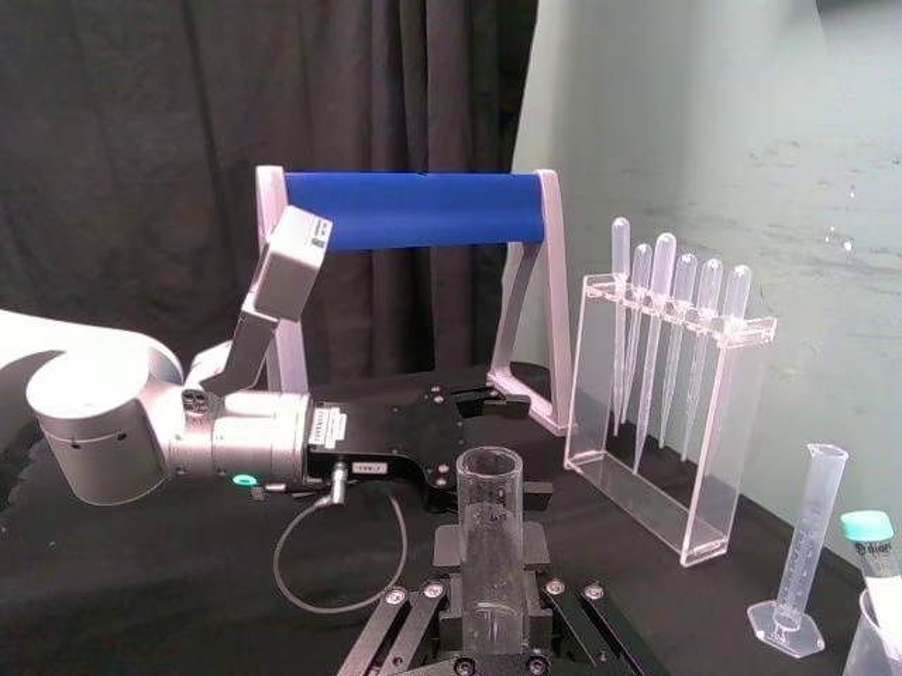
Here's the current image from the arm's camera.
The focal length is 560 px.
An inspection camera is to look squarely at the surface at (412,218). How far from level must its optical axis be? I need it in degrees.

12°

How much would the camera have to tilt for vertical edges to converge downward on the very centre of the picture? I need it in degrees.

72°

